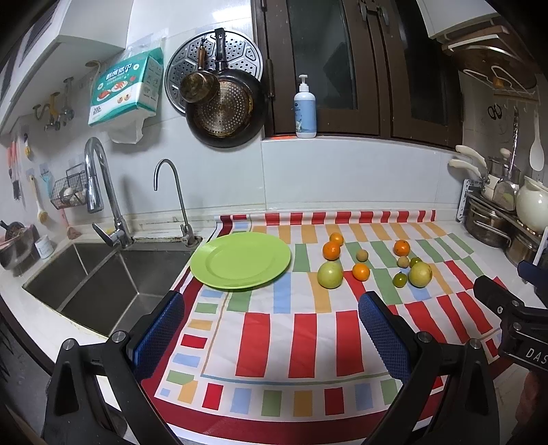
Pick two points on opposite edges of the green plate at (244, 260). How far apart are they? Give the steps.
Real span ~ 21.6 cm
Edge pixels: (191, 270), (290, 250)
Apparent span = sqrt((290 - 191)**2 + (270 - 250)**2) = 101 px
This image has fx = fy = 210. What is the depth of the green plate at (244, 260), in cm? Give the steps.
Distance from the camera = focal length * real span / apparent span = 210 * 21.6 / 101 = 44.9 cm
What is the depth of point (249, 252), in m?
0.486
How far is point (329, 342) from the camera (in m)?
0.263
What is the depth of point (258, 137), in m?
0.526
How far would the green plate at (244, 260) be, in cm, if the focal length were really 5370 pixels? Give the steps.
Distance from the camera = focal length * real span / apparent span = 5370 * 21.6 / 101 = 1148.4 cm
